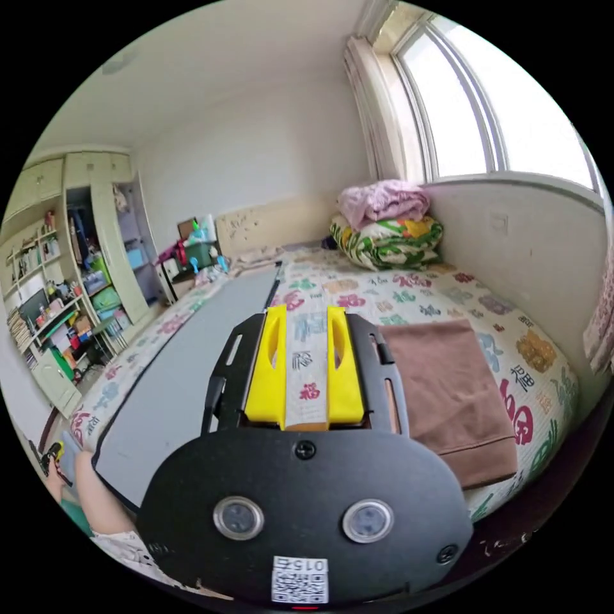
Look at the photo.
**Question:** Can you tell how far the surface at column 187, row 169 is from the camera? Reply in plain English.
**Answer:** About 6.5 feet from the camera.

**Question:** What depth would a depth sensor at the camera report for the surface at column 148, row 348? Reply in plain English.
**Answer:** Roughly 2.7 feet.

**Question:** Report the depth value at the surface at column 230, row 183. Reply in plain English.
**Answer:** I'd estimate 7.0 feet.

**Question:** Compare the depth of the surface at column 252, row 153 and the surface at column 415, row 315; which is closer to the camera? Reply in plain English.
**Answer:** The surface at column 415, row 315 is closer to the camera.

**Question:** Between the surface at column 414, row 358 and the surface at column 247, row 240, how far is it? Reply in plain English.
**Answer:** Around 8.6 feet, point to point.

**Question:** Straight-line distance, the surface at column 148, row 348 to the surface at column 187, row 169? Reply in plain English.
**Answer:** It's about 9.4 feet.

**Question:** depth from camera for the surface at column 247, row 240
Reply in plain English.
**Answer:** 8.1 feet.

